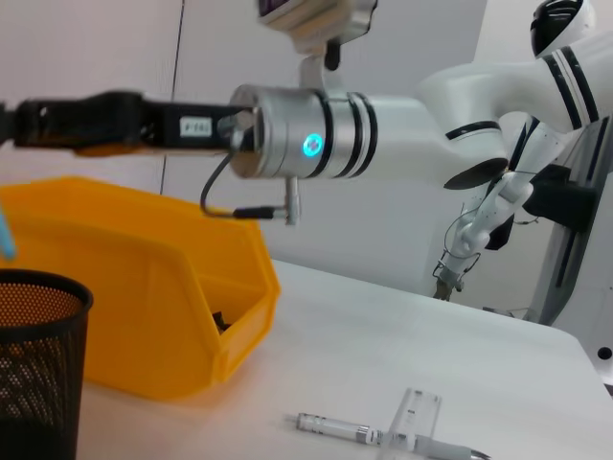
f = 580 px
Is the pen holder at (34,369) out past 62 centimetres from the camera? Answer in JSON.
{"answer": false}
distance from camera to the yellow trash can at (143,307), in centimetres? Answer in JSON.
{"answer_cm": 39}
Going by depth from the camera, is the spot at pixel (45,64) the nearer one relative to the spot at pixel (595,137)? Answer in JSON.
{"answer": true}
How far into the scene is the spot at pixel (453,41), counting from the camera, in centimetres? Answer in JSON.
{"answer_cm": 75}
